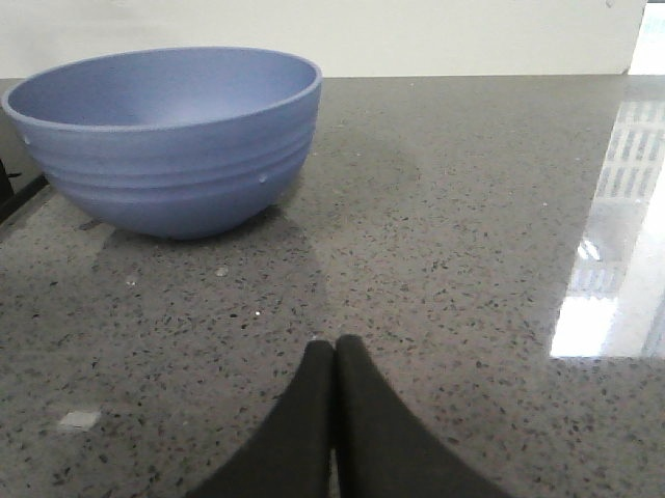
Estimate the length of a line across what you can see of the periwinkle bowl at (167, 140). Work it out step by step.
Physical size ≈ 12.4 cm
Edge pixels: (27, 149), (312, 139)
Apparent size = √((312 − 27)² + (149 − 139)²) = 285 px
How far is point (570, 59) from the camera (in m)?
0.532
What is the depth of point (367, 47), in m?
0.530
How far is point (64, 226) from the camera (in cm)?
27.8
